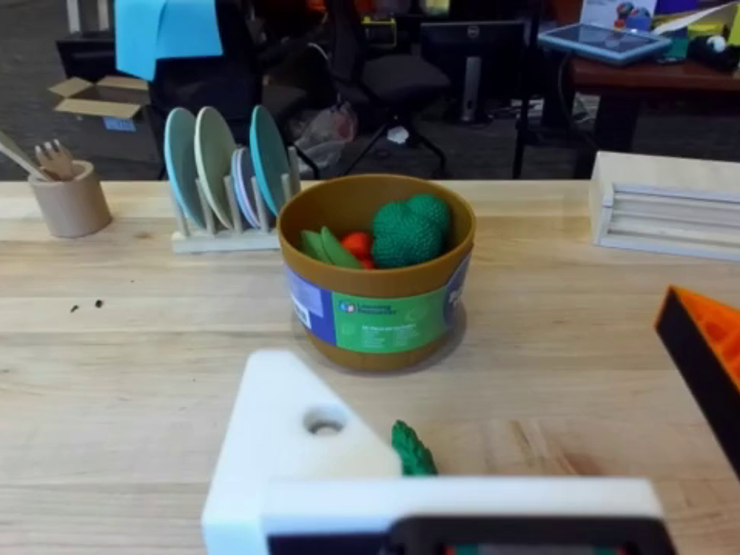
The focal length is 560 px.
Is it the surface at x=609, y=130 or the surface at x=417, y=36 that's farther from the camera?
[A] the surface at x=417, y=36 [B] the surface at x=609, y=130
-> A
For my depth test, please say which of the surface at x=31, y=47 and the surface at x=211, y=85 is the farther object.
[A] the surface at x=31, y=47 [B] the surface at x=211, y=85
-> A
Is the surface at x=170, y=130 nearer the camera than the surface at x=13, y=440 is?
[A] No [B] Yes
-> A
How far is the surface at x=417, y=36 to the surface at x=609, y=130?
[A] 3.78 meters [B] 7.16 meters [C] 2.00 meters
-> C
